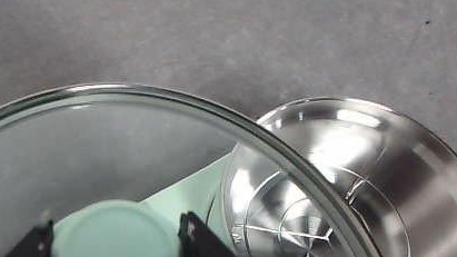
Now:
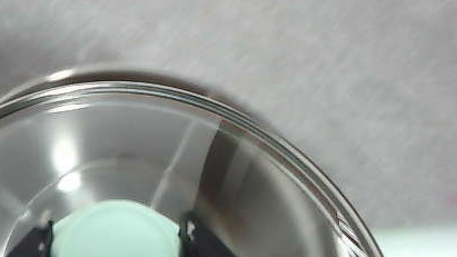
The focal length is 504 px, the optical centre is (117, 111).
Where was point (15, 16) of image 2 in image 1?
[237, 58]
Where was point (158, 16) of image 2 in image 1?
[345, 79]
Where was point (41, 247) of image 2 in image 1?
on the gripper
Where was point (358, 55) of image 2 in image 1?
out of view
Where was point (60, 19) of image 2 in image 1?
[270, 67]
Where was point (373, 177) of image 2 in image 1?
out of view
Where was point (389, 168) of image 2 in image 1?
out of view
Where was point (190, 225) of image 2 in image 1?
on the gripper
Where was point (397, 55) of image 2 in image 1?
out of view
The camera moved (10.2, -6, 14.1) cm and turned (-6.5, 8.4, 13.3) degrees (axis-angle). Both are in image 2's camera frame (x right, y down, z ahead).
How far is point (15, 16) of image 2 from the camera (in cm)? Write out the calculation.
Same point in image 1: (237, 58)
Lens distortion: small
Corrected for the turn = (237, 58) rotated by (6.5, -8.4, -13.3) degrees = (141, -16)
Shift in x = 141 - 15 = 126 px
Pixels from centre = 141 - 117 = 24 px
Depth = (focal length * move right - pixels from centre * move ahead) / shift = (504 * 10.2 - 24 * 14.1) / 126 = (5140.8 - 338.4) / 126 = 4802.4 / 126 = 38.1 cm
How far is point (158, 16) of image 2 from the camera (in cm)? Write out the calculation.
Same point in image 1: (345, 79)
Lens distortion: small
Corrected for the turn = (345, 79) rotated by (6.5, -8.4, -13.3) degrees = (246, -17)
Shift in x = 246 - 158 = 88 px
Pixels from centre = 246 - 117 = 129 px
Depth = (focal length * move right - pixels from centre * move ahead) / shift = (504 * 10.2 - 129 * 14.1) / 88 = (5140.8 - 1818.9) / 88 = 3321.9 / 88 = 37.7 cm
